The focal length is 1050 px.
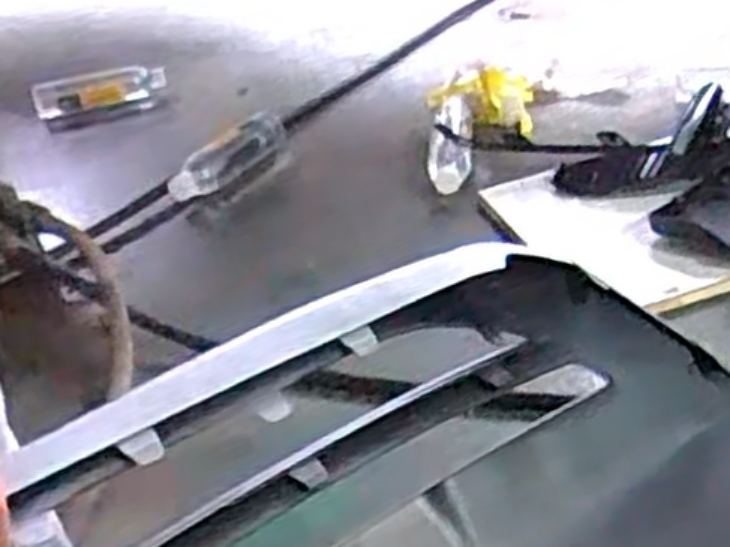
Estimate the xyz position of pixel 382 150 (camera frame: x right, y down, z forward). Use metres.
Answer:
(0.032, -0.196, 1.701)

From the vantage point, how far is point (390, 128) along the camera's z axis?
172.5 cm

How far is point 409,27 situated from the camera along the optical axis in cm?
264.6

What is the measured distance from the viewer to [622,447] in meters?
0.650

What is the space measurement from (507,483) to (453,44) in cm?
145.9

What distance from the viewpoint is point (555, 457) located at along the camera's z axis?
0.634 m

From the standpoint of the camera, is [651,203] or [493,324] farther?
[651,203]

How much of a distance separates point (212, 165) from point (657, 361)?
0.891 meters

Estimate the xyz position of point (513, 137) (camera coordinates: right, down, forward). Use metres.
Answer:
(0.199, -0.182, 1.396)

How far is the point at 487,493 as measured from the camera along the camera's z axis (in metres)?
0.619

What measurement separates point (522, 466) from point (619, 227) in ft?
1.942

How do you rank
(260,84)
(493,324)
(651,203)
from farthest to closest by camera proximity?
(260,84)
(651,203)
(493,324)

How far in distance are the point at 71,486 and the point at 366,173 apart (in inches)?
48.31

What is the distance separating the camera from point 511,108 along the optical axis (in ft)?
4.860

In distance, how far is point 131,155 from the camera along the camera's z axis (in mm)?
1944

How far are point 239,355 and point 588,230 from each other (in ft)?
2.373

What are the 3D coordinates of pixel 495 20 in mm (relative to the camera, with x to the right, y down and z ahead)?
(250, -482, 2002)

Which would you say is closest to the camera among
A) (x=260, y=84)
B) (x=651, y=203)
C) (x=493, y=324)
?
(x=493, y=324)

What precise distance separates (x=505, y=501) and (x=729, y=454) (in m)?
0.172

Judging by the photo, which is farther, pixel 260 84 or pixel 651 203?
pixel 260 84

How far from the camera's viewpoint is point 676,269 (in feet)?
3.481

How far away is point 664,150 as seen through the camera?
1247mm
